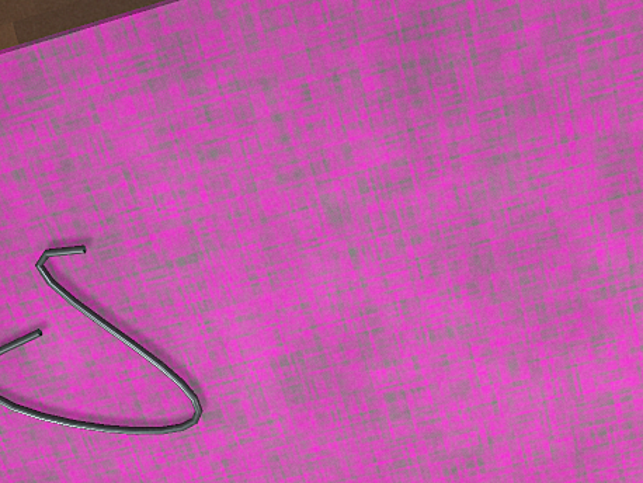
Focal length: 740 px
Q: Given the spot at pixel [475, 2] and the spot at pixel [187, 423], return the one farther from the camera.
A: The spot at pixel [187, 423] is further.
Q: Range to the spot at pixel [42, 252]?
A: It's roughly 36.1 cm from the lens.
Q: distance from camera to the spot at pixel [486, 93]?
A: It's about 33.1 cm away.
